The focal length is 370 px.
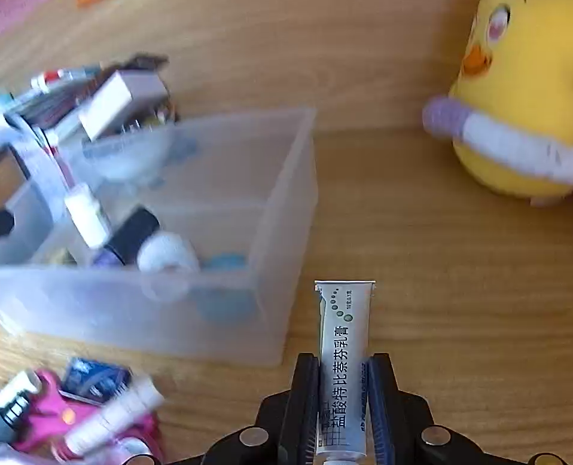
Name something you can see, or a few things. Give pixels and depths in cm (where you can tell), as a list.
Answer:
- yellow plush chick (543, 88): 16.5 cm
- bench (496, 327): 16.8 cm
- white ointment tube (341, 375): 10.3 cm
- clear plastic bin (250, 321)

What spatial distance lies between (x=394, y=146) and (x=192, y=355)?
0.26 meters

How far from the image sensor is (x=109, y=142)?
0.29m

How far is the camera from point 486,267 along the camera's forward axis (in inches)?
7.93

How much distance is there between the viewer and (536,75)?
16.6 cm

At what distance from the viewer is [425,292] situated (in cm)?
19.8

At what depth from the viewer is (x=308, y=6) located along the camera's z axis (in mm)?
304

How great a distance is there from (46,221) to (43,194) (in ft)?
0.08

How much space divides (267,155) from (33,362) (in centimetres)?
23.9

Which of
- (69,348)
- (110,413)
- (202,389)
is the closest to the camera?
(110,413)

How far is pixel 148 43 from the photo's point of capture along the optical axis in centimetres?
35.3

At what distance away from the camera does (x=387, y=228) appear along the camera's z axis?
0.811 ft

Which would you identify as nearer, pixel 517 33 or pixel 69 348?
pixel 517 33

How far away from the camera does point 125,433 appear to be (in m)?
0.15

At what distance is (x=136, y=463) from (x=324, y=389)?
0.06 meters

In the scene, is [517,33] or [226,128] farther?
[226,128]

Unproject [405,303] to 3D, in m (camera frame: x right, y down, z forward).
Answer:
(0.066, 0.039, 0.196)

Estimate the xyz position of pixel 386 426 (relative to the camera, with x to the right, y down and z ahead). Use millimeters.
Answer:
(22, 44, 73)
